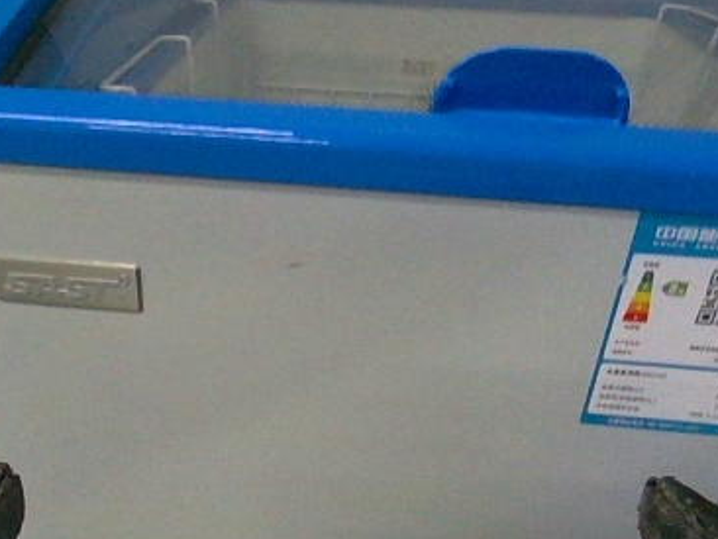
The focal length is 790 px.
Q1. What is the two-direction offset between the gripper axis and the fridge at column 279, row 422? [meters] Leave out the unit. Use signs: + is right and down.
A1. [0.002, 0.160]

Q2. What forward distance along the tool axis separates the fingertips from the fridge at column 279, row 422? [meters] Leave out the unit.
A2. 0.234

